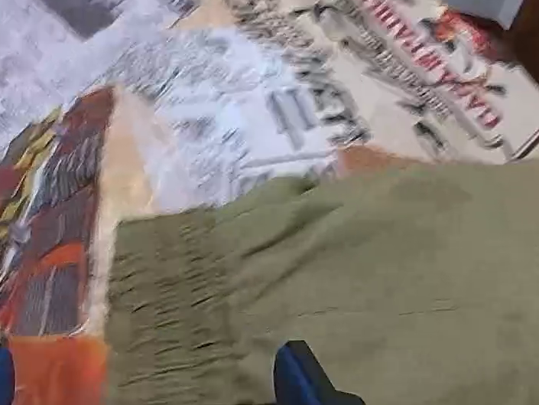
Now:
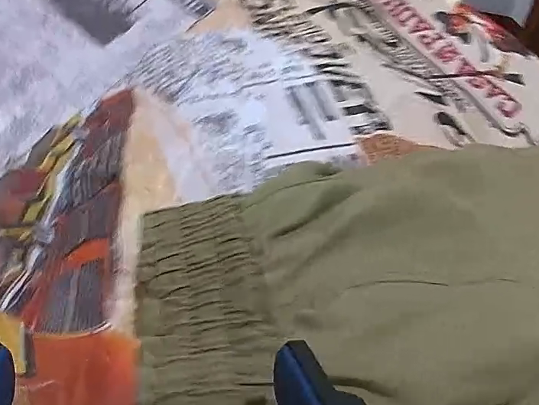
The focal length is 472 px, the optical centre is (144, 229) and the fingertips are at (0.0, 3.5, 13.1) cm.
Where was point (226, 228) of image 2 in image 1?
[196, 245]
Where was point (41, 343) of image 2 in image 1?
[16, 346]
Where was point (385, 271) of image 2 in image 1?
[354, 296]
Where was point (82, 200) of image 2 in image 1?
[59, 200]
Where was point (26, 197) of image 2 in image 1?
[3, 196]
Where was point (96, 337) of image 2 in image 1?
[70, 341]
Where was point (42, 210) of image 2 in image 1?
[19, 209]
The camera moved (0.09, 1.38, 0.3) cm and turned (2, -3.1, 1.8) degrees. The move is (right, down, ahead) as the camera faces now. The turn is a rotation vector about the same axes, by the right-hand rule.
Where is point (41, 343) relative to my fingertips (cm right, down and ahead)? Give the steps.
Same point in image 1: (16, 346)
Lens distortion: small
Without the rotation = (16, 346) rotated by (-2, 3.1, -1.8) degrees = (46, 366)
Shift in y = 366 - 343 = 23 px
Pixels from centre = 366 - 229 = 137 px
Depth = (focal length × move down - pixels from centre × move ahead) / shift = (472 × 1.38 - 137 × 0.3) / 23 = (651.36 - 41.1) / 23 = 610.26 / 23 = 26.5 cm
Right of the camera ≈ -6.0 cm
Down from the camera ≈ 6.6 cm
Offset = (right, down, depth) - fingertips = (-6.0, 6.6, 26.5) - (0.0, 3.5, 13.1) = (-6.0, 3.1, 13.4) cm
Is that point where the fingertips would close? no
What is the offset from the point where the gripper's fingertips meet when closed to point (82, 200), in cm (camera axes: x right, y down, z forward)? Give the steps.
Same point in image 1: (59, 200)
Lens distortion: small
Without the rotation = (59, 200) rotated by (-2, 3.1, -1.8) degrees = (85, 219)
Shift in y = 219 - 200 = 19 px
Pixels from centre = 219 - 229 = -10 px
Depth = (focal length × move down - pixels from centre × move ahead) / shift = (472 × 1.38 - (-10) × 0.3) / 19 = (651.36 - (-3)) / 19 = 654.36 / 19 = 34.4 cm
Right of the camera = (x - centre x) × depth / focal length = (82 - 144) × 34.4 / 472 = -4.5 cm
Down from the camera = (y - centre y) × depth / focal length = (200 - 229) × 34.4 / 472 = -2.1 cm
Offset = (right, down, depth) - fingertips = (-4.5, -2.1, 34.4) - (0.0, 3.5, 13.1) = (-4.5, -5.6, 21.3) cm
Is that point where the fingertips would close? no
